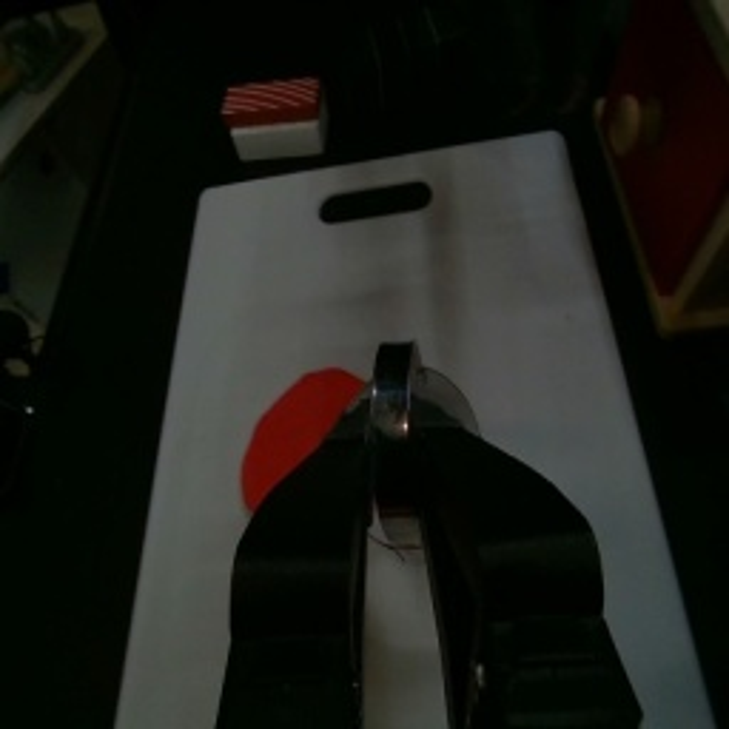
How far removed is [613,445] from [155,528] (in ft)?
0.821

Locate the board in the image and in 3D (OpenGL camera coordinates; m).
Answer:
(516,286), at (0.095, 0.037, -0.274)

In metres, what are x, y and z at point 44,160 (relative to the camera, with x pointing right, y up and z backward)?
(-0.722, 0.348, -1.003)

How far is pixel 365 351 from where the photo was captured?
0.895 feet

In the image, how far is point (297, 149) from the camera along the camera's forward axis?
0.352m

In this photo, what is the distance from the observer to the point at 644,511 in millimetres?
214

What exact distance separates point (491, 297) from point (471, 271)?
0.77 inches

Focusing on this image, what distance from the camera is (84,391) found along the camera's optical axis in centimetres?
29.8

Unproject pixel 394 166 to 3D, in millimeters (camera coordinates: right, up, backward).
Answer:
(24, 111, -332)

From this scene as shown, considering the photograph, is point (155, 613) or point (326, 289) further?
point (326, 289)

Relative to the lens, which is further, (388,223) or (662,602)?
(388,223)

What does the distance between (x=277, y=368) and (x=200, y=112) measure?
0.231 meters

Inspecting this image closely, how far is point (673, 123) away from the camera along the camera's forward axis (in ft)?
0.774

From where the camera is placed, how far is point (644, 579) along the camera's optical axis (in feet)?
0.664

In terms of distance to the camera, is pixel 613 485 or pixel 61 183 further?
pixel 61 183

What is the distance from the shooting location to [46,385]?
305 millimetres

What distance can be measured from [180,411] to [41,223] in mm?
1000

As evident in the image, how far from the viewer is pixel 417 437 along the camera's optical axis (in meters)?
0.115
